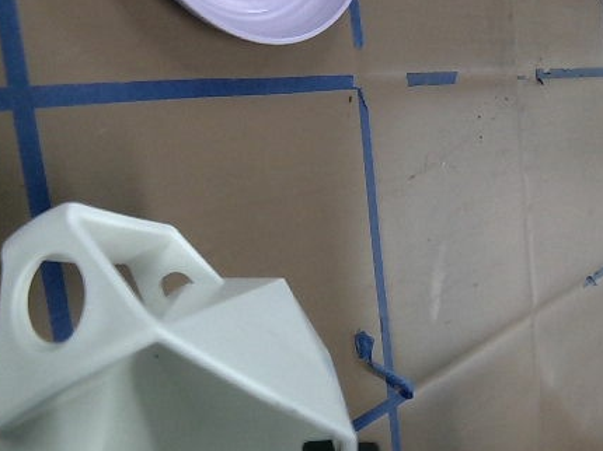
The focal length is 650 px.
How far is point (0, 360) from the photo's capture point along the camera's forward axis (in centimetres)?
16.8

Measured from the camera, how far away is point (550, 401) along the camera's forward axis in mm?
695

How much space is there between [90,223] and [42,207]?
0.106 m

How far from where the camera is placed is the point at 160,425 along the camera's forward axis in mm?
199

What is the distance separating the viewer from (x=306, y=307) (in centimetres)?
41.6

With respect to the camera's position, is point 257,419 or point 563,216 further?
point 563,216

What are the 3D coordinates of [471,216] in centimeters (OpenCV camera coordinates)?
(14.8, -0.8, 56.4)

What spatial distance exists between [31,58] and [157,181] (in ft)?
0.273

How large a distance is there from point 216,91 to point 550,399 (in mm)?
529

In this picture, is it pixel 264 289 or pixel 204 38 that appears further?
pixel 204 38

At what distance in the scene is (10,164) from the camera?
0.918 feet

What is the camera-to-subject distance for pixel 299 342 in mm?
187

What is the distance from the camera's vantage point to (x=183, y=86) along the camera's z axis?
343 millimetres

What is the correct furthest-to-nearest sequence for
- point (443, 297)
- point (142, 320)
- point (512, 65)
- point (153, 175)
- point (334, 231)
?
1. point (512, 65)
2. point (443, 297)
3. point (334, 231)
4. point (153, 175)
5. point (142, 320)

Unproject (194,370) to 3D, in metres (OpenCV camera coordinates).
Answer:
(-0.034, 0.045, 0.202)

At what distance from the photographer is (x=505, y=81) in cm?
60.4

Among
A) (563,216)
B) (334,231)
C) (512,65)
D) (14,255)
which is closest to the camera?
(14,255)

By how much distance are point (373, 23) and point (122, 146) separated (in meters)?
0.223

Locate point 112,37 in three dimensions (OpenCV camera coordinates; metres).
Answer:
(-0.091, -0.091, 0.314)

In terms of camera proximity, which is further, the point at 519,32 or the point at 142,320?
the point at 519,32

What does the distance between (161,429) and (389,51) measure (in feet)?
1.153

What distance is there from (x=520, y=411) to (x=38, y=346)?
0.576 meters

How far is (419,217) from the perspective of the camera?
1.667ft
